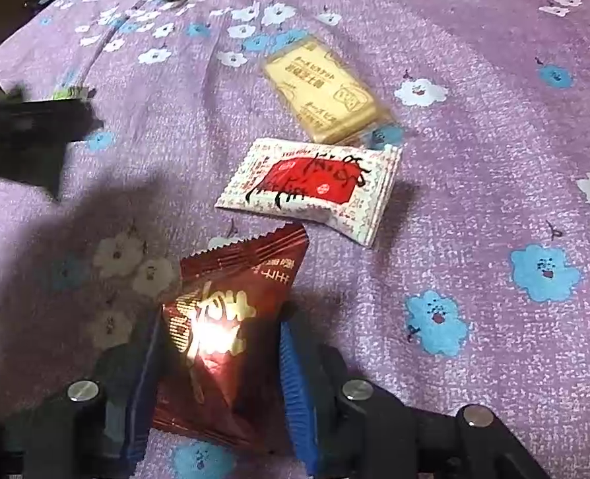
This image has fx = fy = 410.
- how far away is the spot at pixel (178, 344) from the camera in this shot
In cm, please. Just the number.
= 10.6
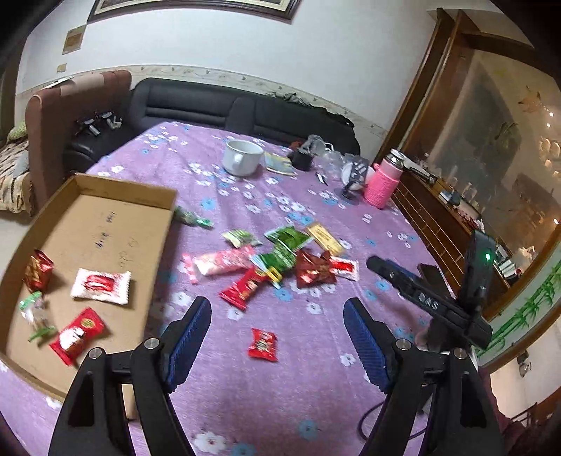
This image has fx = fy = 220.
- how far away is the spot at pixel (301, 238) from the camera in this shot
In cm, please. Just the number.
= 33.0
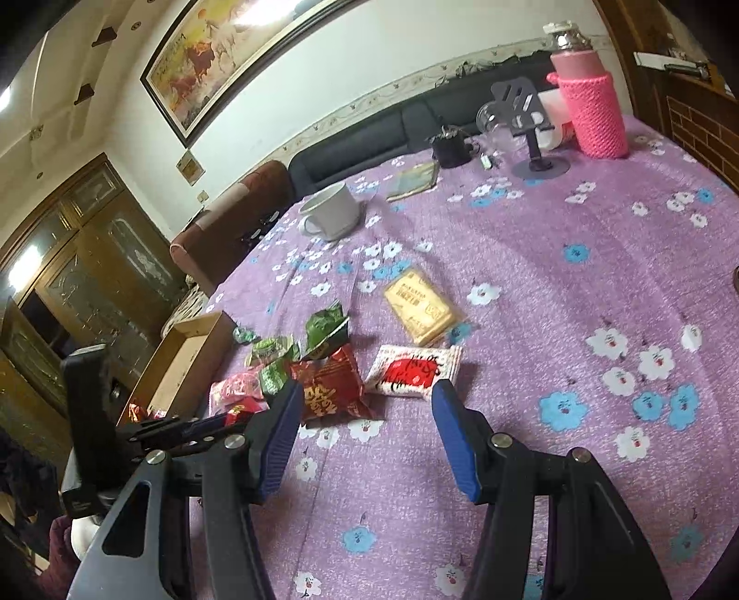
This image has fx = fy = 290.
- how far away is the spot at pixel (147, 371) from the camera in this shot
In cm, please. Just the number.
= 38.5
